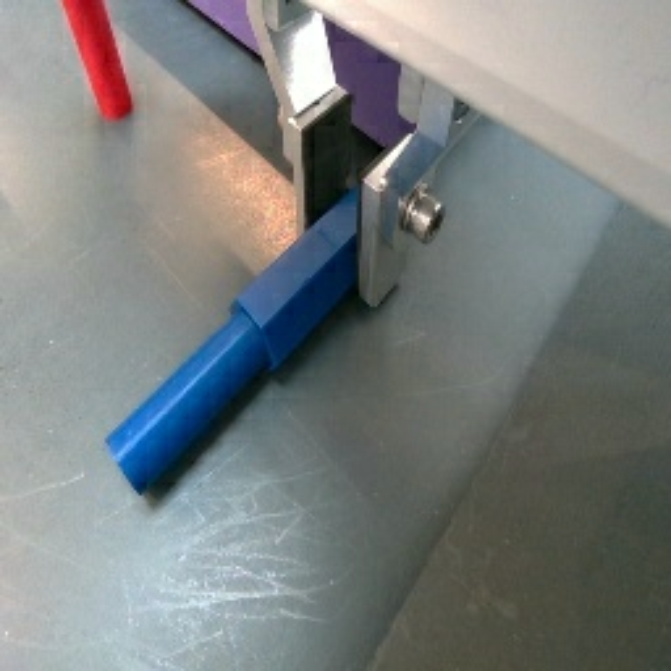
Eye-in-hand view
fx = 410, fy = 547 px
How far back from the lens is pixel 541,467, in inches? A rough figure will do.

About 4 inches.

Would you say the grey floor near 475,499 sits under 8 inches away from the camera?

Yes.

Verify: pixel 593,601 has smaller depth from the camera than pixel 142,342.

Yes.

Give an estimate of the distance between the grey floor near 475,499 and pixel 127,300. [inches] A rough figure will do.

About 5 inches.

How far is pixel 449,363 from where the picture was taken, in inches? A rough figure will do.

About 5 inches.

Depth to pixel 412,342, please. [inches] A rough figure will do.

About 6 inches.

